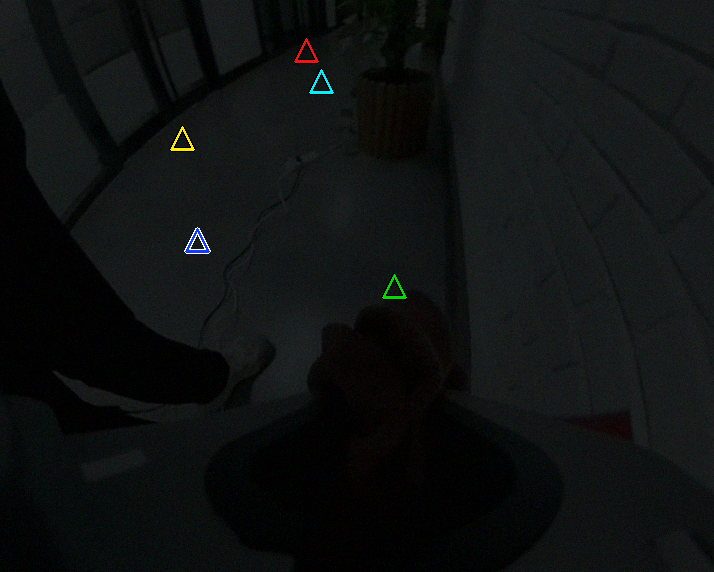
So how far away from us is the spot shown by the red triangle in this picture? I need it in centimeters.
295.5
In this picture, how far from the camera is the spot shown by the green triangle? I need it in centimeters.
77.7
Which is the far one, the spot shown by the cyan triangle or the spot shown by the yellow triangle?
spot shown by the cyan triangle
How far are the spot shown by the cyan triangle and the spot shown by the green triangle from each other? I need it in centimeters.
224.2
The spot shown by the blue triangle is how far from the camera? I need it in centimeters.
99.2
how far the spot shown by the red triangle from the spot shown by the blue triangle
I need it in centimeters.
393.6
